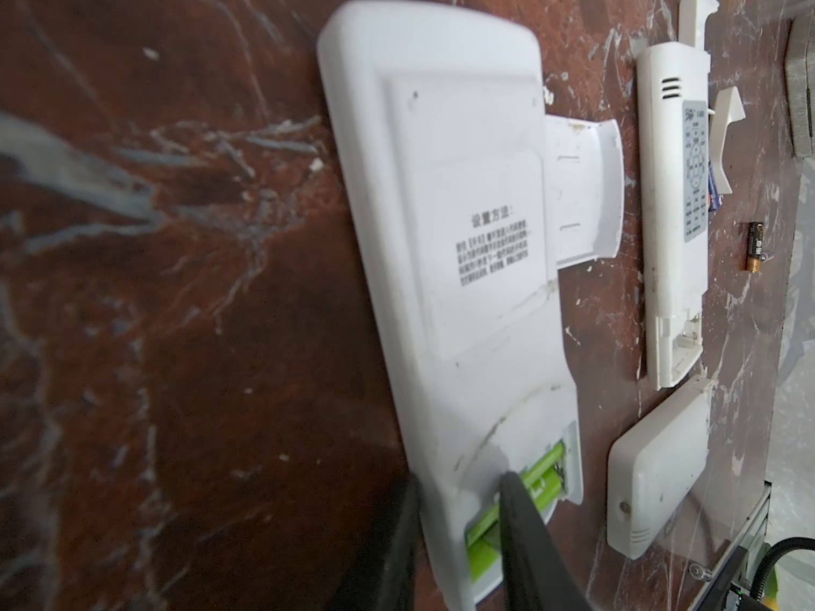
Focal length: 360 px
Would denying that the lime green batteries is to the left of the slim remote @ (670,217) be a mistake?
Yes.

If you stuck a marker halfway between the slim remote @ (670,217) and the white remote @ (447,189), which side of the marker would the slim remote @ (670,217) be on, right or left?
Right.

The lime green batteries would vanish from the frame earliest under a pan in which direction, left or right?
Left.

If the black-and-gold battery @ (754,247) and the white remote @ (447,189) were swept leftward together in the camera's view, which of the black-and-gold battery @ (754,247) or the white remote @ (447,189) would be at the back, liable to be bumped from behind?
The black-and-gold battery.

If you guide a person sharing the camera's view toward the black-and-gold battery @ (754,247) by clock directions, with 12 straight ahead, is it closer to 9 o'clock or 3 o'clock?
3 o'clock.

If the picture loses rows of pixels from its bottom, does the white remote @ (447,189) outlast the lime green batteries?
Yes.

